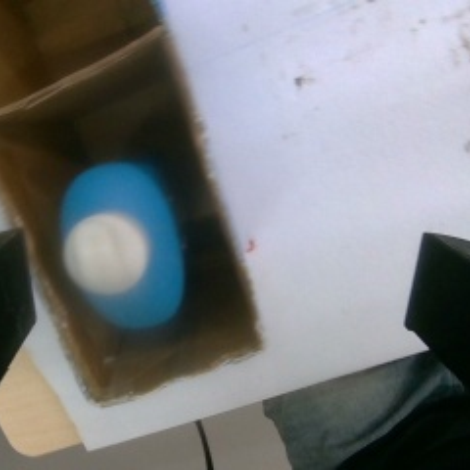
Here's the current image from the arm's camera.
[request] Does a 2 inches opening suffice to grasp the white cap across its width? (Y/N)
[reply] Y
